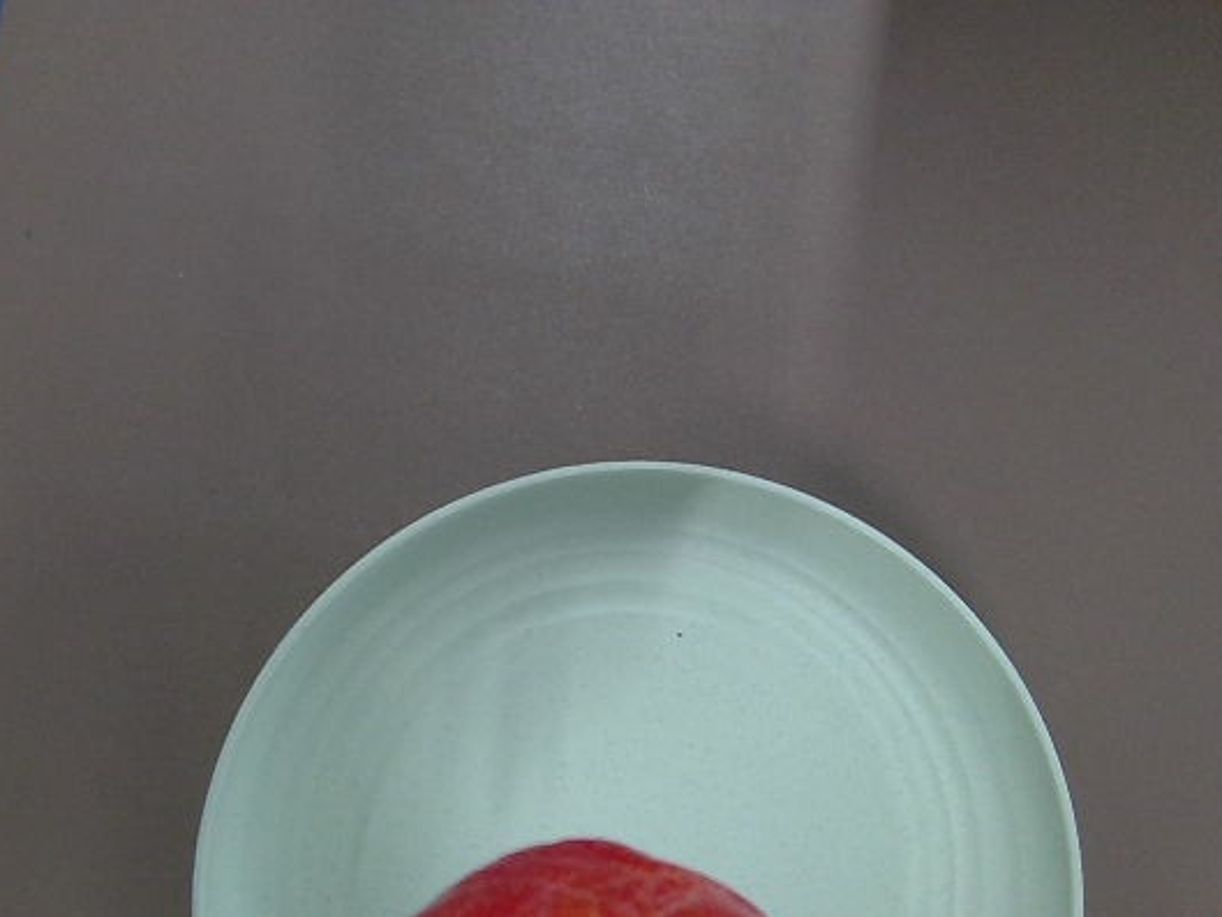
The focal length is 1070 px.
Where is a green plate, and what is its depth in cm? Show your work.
Pixel: (684, 664)
Endpoints: (213, 785), (1063, 785)
Size in the image = 1063 - 213 = 850 px
Actual size ≈ 22.3 cm
Depth = focal length · actual size / size in the image = 1070 · 22.3 / 850 = 28.1 cm
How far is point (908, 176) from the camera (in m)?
0.312
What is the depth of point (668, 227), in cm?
31.0
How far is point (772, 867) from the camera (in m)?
0.301
